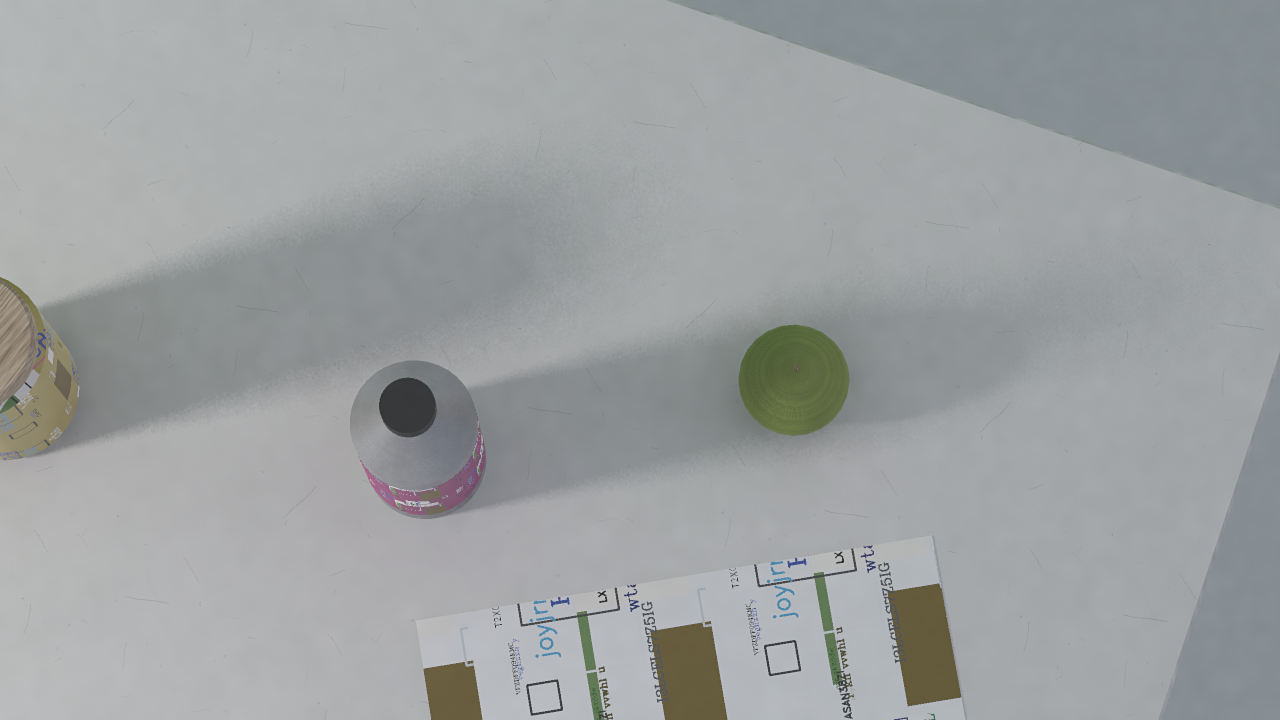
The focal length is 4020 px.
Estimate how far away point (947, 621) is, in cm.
227.5
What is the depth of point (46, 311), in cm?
231.4
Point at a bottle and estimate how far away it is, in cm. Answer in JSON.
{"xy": [418, 439], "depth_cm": 214.8}
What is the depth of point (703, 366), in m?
2.305
